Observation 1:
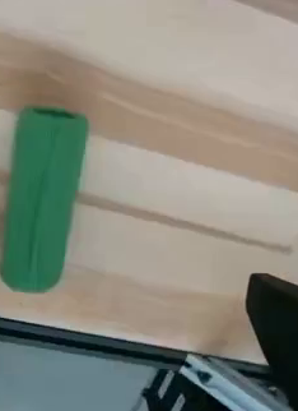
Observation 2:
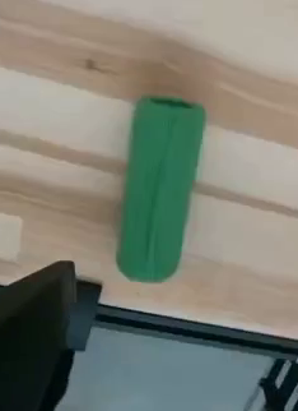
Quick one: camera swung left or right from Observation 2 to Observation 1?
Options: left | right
right

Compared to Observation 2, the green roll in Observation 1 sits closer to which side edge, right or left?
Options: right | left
left

